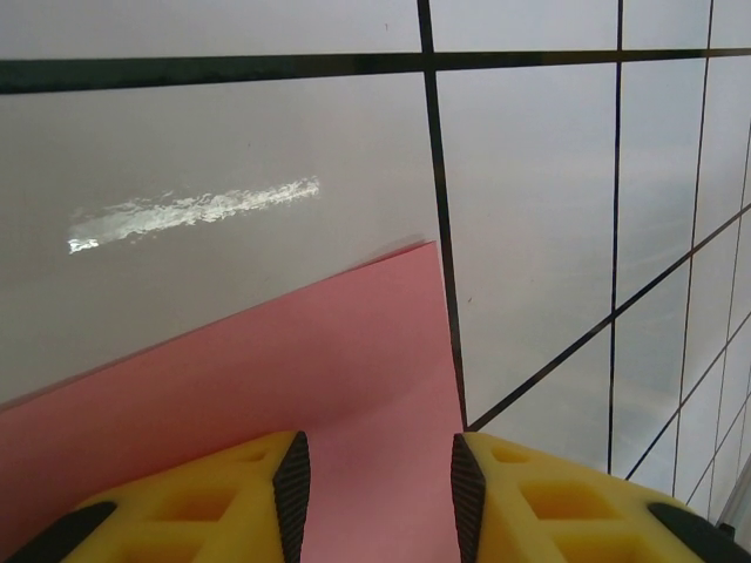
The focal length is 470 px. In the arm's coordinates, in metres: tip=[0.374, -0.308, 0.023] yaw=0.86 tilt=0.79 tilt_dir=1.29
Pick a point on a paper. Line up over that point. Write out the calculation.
Paper: pixel (293, 375)
Spot straight below the gripper: (341, 431)
Gap right in the picture ≈ -0.012 m
Gap up in the picture ≈ 0.015 m
Picture right, in the arm's axes = (cos(yaw), sin(yaw)) = (cos(0.86), sin(0.86)) = (0.652, 0.758)
Picture up, in the arm's axes = (-sin(yaw), cos(yaw)) = (-0.758, 0.652)
Move = gap right × picture right + gap up × picture up = -0.012 × (0.652, 0.758) + 0.015 × (-0.758, 0.652) = (-0.019, 0.001) m
New position = tip + move = (0.374, -0.308) + (-0.019, 0.001) = (0.355, -0.307) m
Distance to move = √((-0.019)² + 0.001²) = 0.019 m
Lined up already (within 0.02 m)? 0.019 < 0.02, so yes
